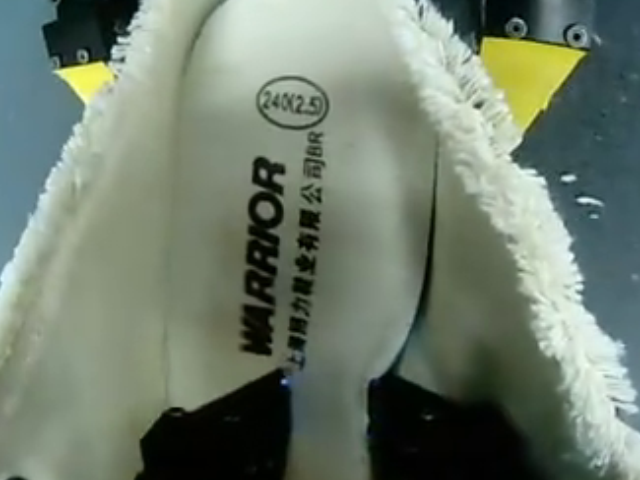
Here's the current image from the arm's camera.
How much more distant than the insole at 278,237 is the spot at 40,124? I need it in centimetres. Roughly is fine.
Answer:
5 centimeters.
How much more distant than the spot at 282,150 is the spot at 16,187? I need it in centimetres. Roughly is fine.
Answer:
6 centimeters.
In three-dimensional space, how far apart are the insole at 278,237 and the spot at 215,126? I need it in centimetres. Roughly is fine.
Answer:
3 centimeters.
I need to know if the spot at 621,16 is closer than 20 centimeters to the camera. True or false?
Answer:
True.
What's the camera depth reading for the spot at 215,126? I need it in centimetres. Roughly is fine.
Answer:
10 centimeters.
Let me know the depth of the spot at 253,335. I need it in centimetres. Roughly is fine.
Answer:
10 centimeters.
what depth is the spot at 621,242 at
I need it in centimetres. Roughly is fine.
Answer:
9 centimeters.
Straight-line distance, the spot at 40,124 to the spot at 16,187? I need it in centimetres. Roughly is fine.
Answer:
3 centimeters.
